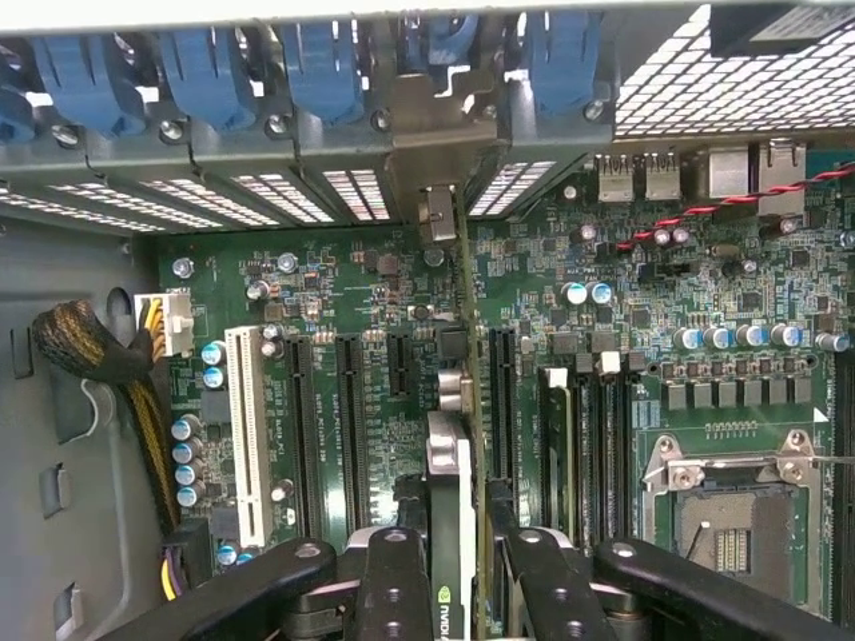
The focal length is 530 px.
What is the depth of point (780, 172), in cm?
18.3
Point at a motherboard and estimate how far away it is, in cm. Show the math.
Location: (657, 370)
Endpoints: (170, 362), (835, 399)
Size in the image = √((835 - 170)² + (399 - 362)²) = 666 px
Actual size ≈ 27.5 cm
Depth = focal length · actual size / size in the image = 530 · 27.5 / 666 = 21.9 cm
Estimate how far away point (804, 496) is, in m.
0.220
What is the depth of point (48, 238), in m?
0.157
